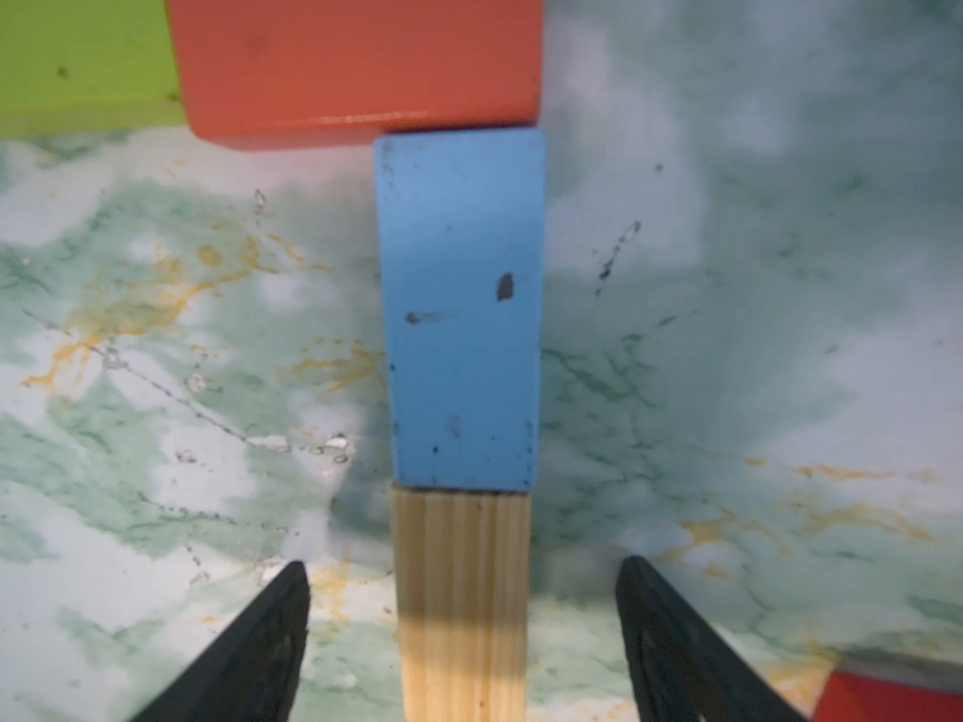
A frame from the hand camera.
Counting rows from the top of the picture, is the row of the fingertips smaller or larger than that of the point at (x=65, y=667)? Smaller
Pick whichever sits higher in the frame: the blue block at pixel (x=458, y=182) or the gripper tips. The blue block at pixel (x=458, y=182)
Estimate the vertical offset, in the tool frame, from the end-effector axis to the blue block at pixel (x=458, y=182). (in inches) up: 3.2
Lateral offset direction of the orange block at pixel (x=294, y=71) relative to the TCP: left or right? left
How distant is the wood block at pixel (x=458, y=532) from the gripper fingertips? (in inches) 0.8
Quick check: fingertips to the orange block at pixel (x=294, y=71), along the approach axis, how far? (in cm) 1.5
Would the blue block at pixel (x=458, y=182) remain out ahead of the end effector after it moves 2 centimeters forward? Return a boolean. False
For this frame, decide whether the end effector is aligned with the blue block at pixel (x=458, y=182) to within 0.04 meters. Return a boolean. False
